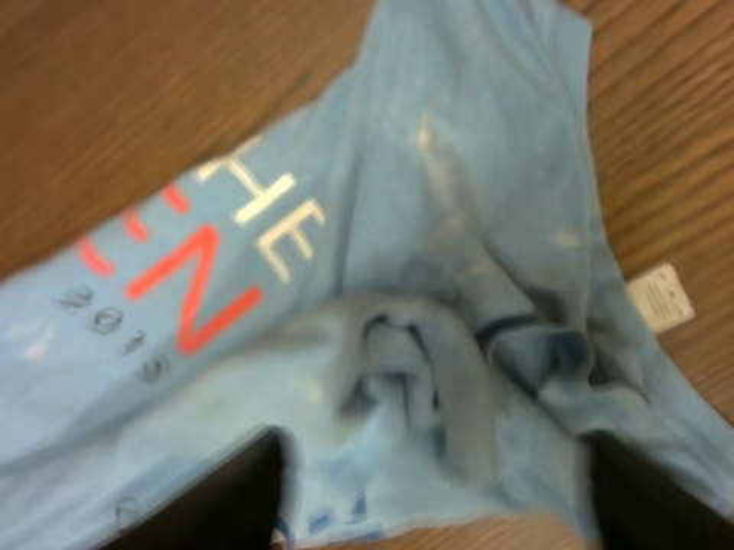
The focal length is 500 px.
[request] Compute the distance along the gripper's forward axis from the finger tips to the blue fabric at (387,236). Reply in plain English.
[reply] Estimated 137 millimetres.
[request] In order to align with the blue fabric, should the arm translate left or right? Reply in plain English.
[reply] Left for the blue fabric.
